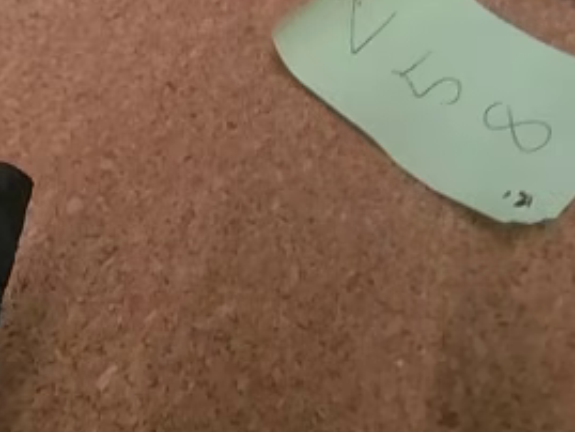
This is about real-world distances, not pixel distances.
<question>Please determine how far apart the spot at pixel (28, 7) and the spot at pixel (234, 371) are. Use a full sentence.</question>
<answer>The spot at pixel (28, 7) and the spot at pixel (234, 371) are 4.0 in apart.</answer>
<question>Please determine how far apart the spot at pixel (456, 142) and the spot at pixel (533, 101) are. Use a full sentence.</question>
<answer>The spot at pixel (456, 142) and the spot at pixel (533, 101) are 0.8 in apart.</answer>
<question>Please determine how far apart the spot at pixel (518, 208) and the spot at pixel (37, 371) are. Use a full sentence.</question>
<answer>The spot at pixel (518, 208) and the spot at pixel (37, 371) are 3.6 in apart.</answer>
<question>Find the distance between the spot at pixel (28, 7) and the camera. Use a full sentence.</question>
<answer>The spot at pixel (28, 7) sits 7.5 in from the camera.</answer>
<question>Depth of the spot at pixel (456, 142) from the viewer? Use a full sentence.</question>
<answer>The spot at pixel (456, 142) appears at a camera distance of 6.8 in.</answer>
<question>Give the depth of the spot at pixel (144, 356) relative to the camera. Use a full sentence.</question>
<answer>Along the camera's viewing axis, the spot at pixel (144, 356) is 5.7 in out.</answer>
